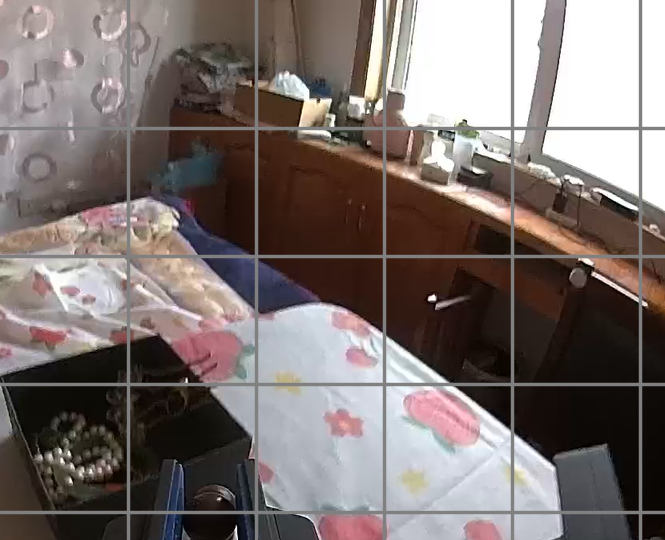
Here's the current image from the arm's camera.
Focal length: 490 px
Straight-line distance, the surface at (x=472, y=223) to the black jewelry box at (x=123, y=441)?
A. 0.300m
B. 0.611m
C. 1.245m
C.
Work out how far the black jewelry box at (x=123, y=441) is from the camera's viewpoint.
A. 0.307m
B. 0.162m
A.
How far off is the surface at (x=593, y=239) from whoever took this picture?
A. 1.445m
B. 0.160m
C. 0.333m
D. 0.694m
A.
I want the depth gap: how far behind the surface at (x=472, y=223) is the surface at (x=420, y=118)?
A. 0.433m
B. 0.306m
A.
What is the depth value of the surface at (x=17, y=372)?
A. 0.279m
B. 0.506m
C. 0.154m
A.
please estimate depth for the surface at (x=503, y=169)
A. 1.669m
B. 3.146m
A.
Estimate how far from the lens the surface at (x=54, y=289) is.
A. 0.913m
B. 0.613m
A.
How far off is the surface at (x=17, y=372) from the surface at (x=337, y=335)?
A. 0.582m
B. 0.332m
B.
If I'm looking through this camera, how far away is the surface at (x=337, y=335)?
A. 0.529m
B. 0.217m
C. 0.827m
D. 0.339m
A.
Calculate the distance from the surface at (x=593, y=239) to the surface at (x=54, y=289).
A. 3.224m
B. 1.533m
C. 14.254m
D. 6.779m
B.
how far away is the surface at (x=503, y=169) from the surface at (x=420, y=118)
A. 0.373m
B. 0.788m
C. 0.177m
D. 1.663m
A.
